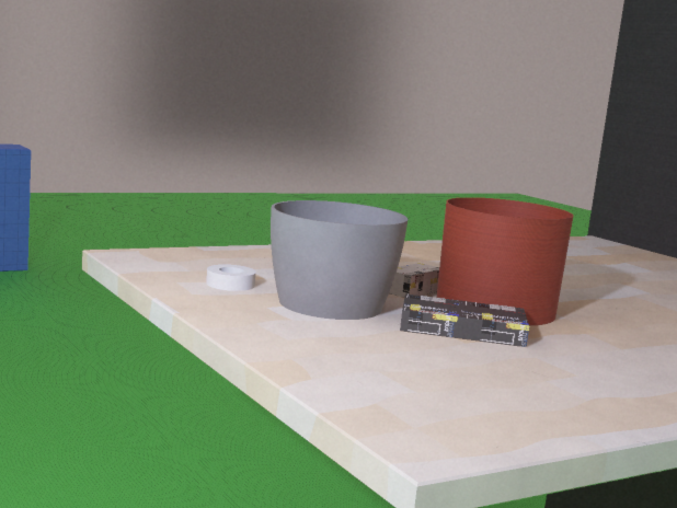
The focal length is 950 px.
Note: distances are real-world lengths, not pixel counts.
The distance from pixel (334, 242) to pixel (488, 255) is 19.4 centimeters.
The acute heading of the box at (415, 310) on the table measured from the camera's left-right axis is 6 degrees.
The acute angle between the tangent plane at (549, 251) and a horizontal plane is 89 degrees.
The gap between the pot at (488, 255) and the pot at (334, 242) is 6.0 centimeters.
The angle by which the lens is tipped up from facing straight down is 78 degrees.
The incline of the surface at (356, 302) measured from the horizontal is 75 degrees.
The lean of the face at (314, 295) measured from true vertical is 14 degrees.
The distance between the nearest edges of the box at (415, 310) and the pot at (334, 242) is 1.8 centimeters.
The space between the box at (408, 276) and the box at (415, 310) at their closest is 7.4 centimeters.
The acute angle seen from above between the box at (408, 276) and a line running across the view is 52 degrees.
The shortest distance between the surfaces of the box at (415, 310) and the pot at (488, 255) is 0.5 centimeters.
